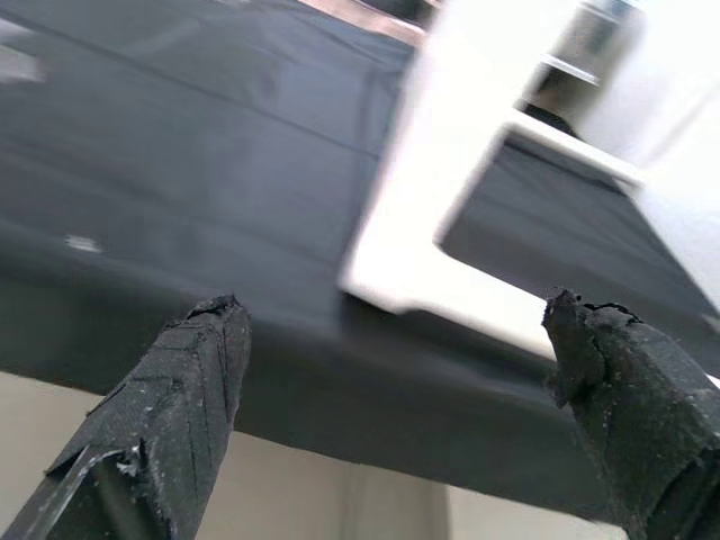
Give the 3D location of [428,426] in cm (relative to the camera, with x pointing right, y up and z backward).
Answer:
(3.6, -8.8, -24.6)

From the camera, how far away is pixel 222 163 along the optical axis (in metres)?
0.321

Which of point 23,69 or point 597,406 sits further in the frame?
point 23,69

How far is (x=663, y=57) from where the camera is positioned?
79.3 cm

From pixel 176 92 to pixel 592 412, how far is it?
39.7 cm

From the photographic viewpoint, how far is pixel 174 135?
32.8cm

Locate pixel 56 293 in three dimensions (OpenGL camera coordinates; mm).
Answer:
(-138, -13, -206)

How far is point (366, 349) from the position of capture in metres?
0.234

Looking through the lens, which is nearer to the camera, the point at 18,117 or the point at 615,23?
the point at 18,117

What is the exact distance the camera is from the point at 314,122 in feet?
1.429

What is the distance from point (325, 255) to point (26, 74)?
9.69 inches

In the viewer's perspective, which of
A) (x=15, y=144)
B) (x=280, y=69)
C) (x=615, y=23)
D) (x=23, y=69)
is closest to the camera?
(x=15, y=144)

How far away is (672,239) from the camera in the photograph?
2.065 ft

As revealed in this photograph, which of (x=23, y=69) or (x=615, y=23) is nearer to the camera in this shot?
(x=23, y=69)

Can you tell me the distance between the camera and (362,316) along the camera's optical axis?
0.817ft

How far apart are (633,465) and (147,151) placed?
1.018ft

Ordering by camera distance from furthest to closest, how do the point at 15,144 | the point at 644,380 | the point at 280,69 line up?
the point at 280,69
the point at 15,144
the point at 644,380

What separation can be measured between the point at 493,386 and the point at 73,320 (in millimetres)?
213

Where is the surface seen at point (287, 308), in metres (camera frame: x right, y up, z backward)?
(-0.038, -0.023, -0.233)

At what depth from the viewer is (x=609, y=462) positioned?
0.078 meters

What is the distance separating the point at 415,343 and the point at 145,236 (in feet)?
0.502

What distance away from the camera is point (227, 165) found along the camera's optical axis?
321 mm

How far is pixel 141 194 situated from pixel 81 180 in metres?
0.030
